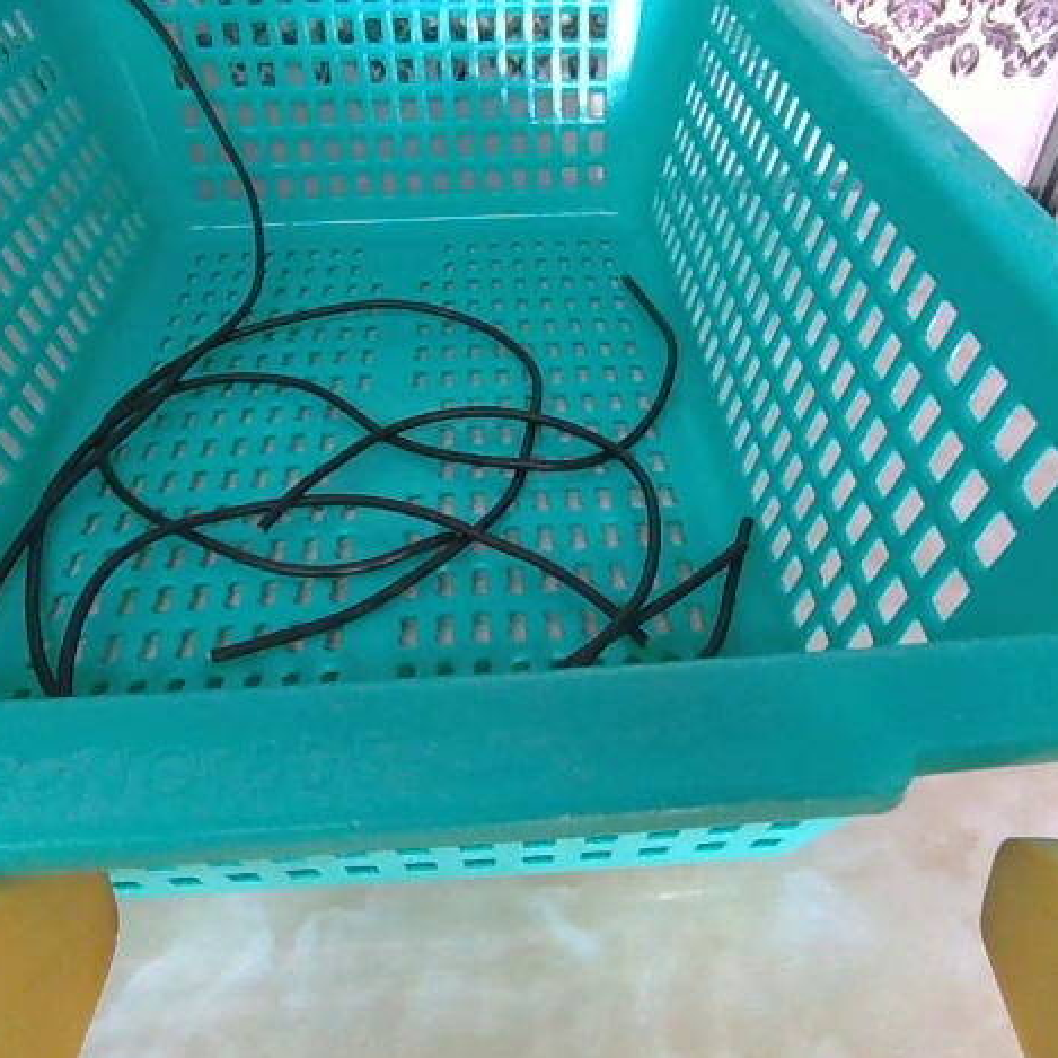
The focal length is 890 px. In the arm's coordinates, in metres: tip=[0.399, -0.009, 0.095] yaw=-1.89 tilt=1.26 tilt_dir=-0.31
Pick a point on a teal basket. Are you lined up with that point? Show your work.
Teal basket: pixel (1000, 490)
Going straight down, the gripper lands at: (552, 886)
Gap right in the image ≈ 0.073 m
Gap up in the image ≈ 0.067 m
Image right, in the arm's axes = (cos(yaw), sin(yaw)) = (cos(-1.89), sin(-1.89)) = (-0.314, -0.949)
Image up, in the arm's axes = (-sin(yaw), cos(yaw)) = (0.949, -0.314)
Move = gap right × image right + gap up × image up = 0.073 × (-0.314, -0.949) + 0.067 × (0.949, -0.314) = (0.041, -0.090) m
New position = tip + move = (0.399, -0.009) + (0.041, -0.090) = (0.440, -0.099) m
Length of the move = √(0.041² + (-0.090)²) = 0.099 m
Lined up (within 0.02 m)? 0.099 ≥ 0.02, so no
